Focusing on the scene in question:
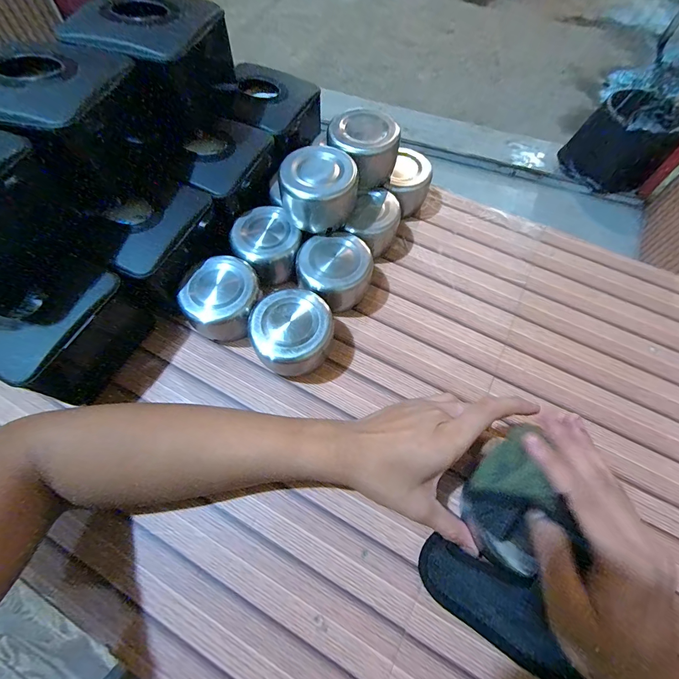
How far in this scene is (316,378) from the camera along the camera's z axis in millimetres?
350

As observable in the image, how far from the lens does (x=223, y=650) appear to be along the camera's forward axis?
255 millimetres

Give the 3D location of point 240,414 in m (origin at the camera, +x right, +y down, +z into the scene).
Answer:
(-0.085, 0.064, 0.289)

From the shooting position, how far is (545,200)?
1.511 m

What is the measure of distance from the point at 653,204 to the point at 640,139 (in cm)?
26.9

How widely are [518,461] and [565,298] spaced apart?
263 mm

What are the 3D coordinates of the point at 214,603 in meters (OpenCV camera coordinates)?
(-0.099, 0.209, 0.266)

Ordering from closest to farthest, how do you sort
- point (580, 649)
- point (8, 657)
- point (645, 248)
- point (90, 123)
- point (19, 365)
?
point (580, 649)
point (19, 365)
point (90, 123)
point (8, 657)
point (645, 248)

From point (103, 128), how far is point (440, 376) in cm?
40.2

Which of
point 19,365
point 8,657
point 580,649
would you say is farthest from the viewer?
point 8,657

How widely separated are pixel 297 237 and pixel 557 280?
1.075ft

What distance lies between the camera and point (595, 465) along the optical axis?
0.800ft

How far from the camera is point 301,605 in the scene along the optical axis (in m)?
0.268

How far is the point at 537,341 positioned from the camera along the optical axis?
1.226ft

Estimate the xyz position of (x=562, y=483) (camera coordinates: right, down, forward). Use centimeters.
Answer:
(14.9, 9.7, 22.5)

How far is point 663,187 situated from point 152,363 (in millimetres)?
1935

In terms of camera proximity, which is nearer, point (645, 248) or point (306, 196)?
point (306, 196)

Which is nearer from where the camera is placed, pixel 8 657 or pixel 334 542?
pixel 334 542

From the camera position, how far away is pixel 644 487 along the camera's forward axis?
319 millimetres

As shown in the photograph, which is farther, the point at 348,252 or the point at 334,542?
the point at 348,252

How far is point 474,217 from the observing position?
0.461 m

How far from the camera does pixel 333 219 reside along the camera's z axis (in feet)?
1.188

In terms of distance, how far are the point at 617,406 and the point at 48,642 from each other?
79.7cm
